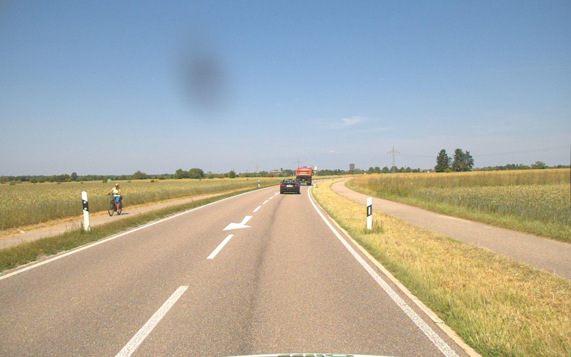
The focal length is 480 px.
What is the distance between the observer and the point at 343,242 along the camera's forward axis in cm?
1138

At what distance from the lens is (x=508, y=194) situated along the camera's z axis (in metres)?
21.2

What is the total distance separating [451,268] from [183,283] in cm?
424

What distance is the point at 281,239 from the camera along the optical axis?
11.6 meters

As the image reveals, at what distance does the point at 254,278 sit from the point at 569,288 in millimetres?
4442

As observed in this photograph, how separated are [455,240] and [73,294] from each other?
9.05 meters

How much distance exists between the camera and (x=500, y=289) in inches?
255

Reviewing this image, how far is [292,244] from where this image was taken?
1081cm

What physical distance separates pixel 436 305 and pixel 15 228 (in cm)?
1943

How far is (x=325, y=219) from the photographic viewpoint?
1728 cm

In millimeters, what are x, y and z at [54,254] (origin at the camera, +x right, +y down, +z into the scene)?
(-4611, 1478, 9394)

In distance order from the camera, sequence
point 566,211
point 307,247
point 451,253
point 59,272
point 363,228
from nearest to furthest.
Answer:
point 59,272
point 451,253
point 307,247
point 363,228
point 566,211

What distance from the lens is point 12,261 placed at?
8.31 meters

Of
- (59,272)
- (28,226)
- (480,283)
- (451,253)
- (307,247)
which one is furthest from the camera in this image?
(28,226)

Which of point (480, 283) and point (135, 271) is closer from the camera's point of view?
point (480, 283)

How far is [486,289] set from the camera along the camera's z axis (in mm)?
6051

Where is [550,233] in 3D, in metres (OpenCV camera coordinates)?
(7.24, 1.54, 13.36)

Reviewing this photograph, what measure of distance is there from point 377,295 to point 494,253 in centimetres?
469

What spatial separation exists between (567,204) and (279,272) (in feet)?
39.0

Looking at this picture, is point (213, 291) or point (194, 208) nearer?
point (213, 291)

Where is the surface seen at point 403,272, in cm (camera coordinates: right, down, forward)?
(179, 146, 758)

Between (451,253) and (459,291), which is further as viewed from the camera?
(451,253)

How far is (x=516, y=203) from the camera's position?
18.9 meters
